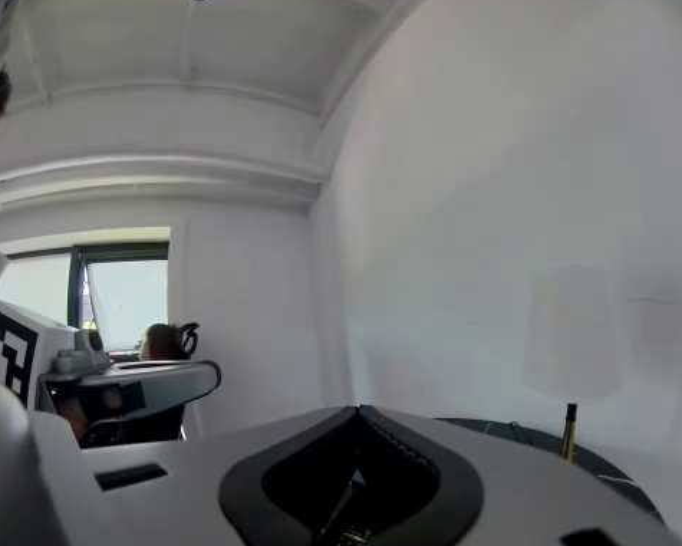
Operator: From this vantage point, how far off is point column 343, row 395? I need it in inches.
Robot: Around 48.0 inches.
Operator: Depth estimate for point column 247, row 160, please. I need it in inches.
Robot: Roughly 48.0 inches from the viewpoint.
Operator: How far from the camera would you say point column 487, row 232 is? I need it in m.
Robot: It's about 0.523 metres away.
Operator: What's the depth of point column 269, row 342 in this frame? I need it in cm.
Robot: I'd say 144.9 centimetres.
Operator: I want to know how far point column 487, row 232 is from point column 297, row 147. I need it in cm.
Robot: Somewhere around 178.1 centimetres.
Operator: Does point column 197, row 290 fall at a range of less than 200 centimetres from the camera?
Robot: Yes.
